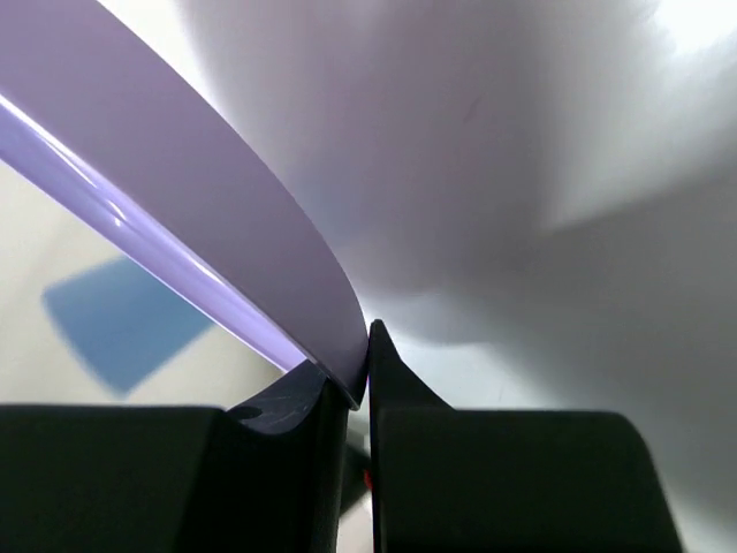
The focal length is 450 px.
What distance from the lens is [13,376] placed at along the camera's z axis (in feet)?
1.988

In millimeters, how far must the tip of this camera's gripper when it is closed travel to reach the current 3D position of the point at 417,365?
60

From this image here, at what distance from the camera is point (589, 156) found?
78 millimetres

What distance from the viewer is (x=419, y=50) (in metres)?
0.096

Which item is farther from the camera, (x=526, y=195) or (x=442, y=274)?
(x=442, y=274)

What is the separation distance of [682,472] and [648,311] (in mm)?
45

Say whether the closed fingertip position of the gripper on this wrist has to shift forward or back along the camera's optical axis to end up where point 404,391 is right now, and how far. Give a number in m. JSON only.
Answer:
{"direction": "back", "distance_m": 0.061}

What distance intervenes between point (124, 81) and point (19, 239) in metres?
0.740

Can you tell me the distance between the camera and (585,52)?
0.225 ft

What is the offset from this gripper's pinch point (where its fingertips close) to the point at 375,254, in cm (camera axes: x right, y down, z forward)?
(0.5, -2.6, 2.2)

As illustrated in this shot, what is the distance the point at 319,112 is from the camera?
0.476ft

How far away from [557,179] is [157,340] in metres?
0.277

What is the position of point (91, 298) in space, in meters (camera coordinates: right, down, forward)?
(-0.175, 0.016, 0.273)

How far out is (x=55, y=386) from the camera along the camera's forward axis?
0.620 metres

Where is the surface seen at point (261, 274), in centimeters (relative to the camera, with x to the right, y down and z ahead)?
(-2.0, 0.0, 7.9)

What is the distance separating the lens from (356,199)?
0.159 metres

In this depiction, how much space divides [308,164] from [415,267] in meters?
0.061

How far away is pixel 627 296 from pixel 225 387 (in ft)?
2.262

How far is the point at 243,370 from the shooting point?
70.4cm

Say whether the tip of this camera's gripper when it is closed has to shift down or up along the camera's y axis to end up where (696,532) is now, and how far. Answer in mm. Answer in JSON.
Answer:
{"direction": "down", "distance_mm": 44}

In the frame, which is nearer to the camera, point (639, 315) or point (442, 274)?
point (639, 315)

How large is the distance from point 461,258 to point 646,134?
0.063 m

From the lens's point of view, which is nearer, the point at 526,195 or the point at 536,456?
the point at 536,456

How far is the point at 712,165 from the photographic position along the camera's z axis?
0.063m

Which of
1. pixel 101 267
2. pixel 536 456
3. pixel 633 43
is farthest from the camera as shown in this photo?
pixel 101 267

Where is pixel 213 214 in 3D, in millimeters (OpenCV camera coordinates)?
(-27, -9, 72)

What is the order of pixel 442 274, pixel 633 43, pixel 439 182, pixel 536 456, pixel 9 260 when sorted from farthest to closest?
1. pixel 9 260
2. pixel 442 274
3. pixel 439 182
4. pixel 633 43
5. pixel 536 456
